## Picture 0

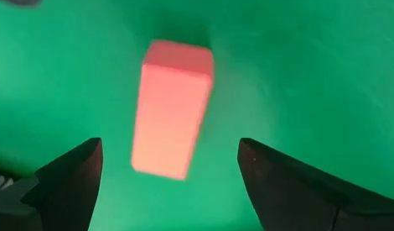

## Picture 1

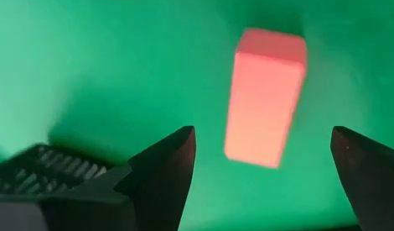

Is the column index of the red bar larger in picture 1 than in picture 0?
yes

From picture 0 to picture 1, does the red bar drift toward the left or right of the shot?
right

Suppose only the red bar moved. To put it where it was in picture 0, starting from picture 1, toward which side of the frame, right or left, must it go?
left

